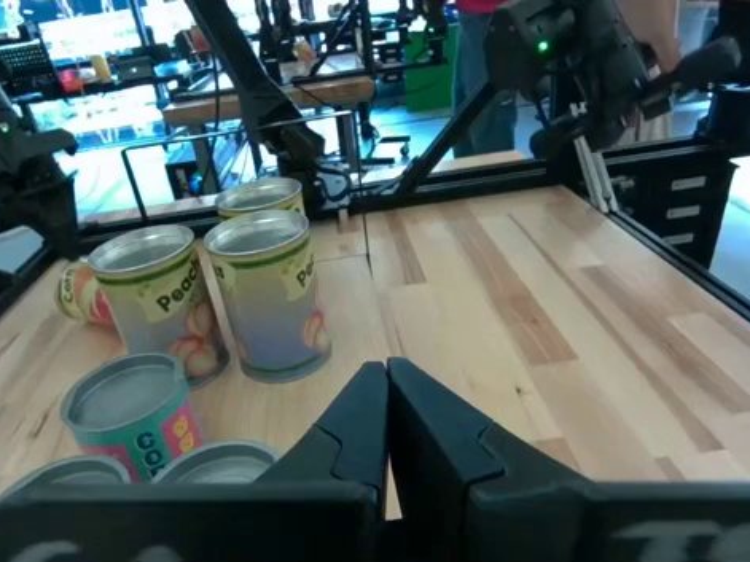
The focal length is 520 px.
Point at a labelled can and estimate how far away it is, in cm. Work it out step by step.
Position in the image: (257, 244)
Edge pixels: (253, 213), (284, 379)
Size in pixels = sqrt((284 - 253)^2 + (379 - 213)^2) = 169 px
Real size: about 11.4 cm
Distance = focal length * real size / size in pixels = 520 * 11.4 / 169 = 35.1 cm
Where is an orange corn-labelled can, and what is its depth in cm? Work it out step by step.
Position in the image: (83, 303)
Edge pixels: (65, 268), (92, 322)
Size in pixels = sqrt((92 - 65)^2 + (322 - 268)^2) = 60 px
Real size: about 6.1 cm
Distance = focal length * real size / size in pixels = 520 * 6.1 / 60 = 52.9 cm
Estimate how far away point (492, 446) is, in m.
0.067
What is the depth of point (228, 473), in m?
0.217
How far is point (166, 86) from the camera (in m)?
3.677
